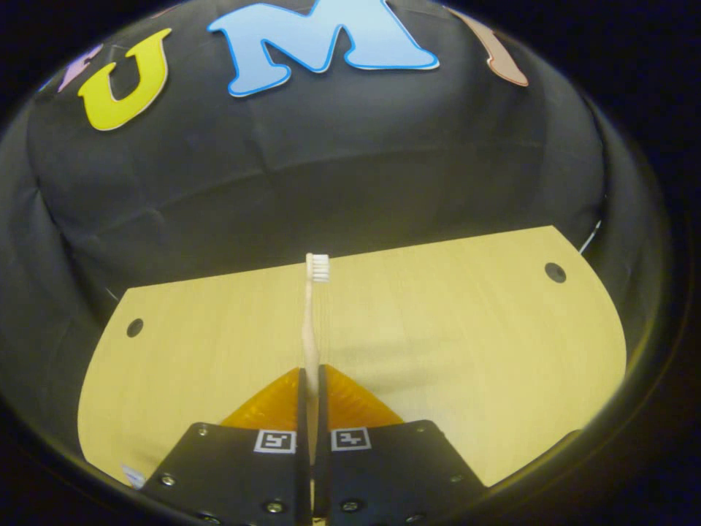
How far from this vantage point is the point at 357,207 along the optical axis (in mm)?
415

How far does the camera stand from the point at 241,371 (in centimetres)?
26.6

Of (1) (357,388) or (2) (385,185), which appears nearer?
(1) (357,388)

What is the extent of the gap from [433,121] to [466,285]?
0.309m

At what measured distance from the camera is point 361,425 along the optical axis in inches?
3.09

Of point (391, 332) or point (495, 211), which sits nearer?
point (391, 332)

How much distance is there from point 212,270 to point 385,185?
43.5cm

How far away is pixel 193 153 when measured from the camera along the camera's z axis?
12.11 inches

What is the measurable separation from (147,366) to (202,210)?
1.181 ft

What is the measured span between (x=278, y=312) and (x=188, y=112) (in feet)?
1.422

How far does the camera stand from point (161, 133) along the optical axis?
263mm

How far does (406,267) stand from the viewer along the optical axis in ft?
1.319

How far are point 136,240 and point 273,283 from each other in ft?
1.301

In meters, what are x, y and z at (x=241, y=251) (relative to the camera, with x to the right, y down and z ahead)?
(-0.229, -0.029, 0.458)

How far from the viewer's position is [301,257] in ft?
1.563

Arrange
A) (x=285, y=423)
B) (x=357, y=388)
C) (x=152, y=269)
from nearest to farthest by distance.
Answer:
1. (x=285, y=423)
2. (x=357, y=388)
3. (x=152, y=269)

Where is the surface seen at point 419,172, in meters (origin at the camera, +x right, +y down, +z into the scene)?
(0.127, -0.178, 0.376)

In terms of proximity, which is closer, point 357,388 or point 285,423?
point 285,423

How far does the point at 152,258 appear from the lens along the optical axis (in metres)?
0.441

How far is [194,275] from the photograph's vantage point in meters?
0.490

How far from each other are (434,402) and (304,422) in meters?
0.211

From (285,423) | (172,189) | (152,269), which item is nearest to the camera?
(285,423)

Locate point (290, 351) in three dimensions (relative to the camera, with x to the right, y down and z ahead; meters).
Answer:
(-0.078, 0.138, 0.293)
